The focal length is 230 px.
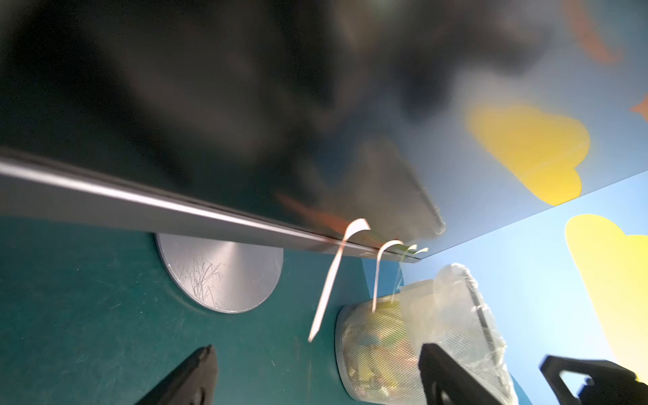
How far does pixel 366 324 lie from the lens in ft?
1.457

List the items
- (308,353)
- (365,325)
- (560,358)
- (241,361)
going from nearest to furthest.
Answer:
(560,358)
(241,361)
(308,353)
(365,325)

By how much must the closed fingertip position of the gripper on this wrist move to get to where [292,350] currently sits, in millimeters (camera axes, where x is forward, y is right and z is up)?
(260, -44, -147)

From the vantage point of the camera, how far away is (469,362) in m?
0.317

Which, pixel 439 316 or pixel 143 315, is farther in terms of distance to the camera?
pixel 439 316

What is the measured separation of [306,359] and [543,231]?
0.647 metres

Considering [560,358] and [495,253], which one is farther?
[495,253]

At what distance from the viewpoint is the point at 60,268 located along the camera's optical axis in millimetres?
172

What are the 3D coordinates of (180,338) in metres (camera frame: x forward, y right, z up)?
(0.229, -0.141, -0.116)

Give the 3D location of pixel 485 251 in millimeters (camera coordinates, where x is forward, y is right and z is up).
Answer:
(634, 462, -96)

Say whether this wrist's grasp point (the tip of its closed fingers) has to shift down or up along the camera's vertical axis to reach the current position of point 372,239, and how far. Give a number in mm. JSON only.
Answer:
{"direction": "up", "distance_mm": 32}

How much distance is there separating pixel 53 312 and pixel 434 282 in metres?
0.454

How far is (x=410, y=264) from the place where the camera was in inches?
29.47

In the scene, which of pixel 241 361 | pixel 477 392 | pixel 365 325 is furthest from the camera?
pixel 365 325

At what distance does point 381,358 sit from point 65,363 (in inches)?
16.03

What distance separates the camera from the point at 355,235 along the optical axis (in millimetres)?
160

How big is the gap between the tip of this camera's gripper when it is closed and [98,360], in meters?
0.200

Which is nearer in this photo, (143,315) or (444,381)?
(444,381)

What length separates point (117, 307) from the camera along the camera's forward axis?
0.636ft

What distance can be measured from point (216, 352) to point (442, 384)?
258 mm

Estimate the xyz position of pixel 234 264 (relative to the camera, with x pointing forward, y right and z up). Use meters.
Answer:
(0.295, -0.112, -0.060)

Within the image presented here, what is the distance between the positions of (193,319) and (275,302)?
129mm

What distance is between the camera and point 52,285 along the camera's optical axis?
0.167m

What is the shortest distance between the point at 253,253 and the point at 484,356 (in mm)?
348

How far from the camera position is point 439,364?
0.259 feet

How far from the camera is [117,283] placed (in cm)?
19.9

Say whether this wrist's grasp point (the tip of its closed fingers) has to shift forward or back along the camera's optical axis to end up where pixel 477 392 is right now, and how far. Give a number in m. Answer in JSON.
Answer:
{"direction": "back", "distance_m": 0.028}
